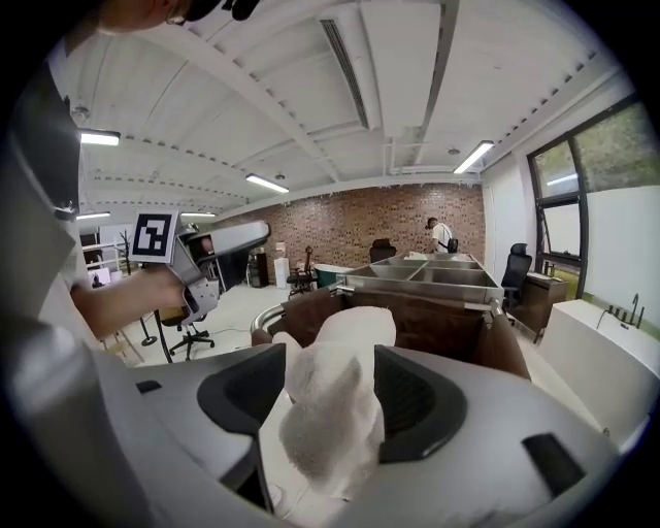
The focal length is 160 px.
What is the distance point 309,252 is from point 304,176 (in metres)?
1.964

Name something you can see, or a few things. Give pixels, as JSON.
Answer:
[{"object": "cloth", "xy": [335, 397]}]

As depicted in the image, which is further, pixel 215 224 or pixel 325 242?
pixel 215 224

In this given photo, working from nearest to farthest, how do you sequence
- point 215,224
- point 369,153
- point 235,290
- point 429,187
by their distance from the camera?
point 369,153
point 429,187
point 235,290
point 215,224

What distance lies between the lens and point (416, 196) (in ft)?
11.087

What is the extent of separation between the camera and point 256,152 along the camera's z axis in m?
2.310

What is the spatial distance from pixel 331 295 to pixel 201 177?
4199 millimetres

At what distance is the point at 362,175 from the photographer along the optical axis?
378.1 cm

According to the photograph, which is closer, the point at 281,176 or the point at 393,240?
the point at 281,176

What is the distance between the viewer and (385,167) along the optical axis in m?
2.750

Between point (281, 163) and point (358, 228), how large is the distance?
240.2 cm

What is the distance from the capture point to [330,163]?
3.081 m

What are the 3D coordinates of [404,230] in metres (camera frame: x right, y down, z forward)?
(1.817, -0.859, 3.627)

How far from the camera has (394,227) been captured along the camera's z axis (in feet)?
12.115

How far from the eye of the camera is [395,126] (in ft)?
4.773

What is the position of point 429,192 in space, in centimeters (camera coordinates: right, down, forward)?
(239.8, -178.5, 325.7)

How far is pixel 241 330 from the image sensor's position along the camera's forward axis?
2178 mm

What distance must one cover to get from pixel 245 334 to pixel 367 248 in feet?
10.866
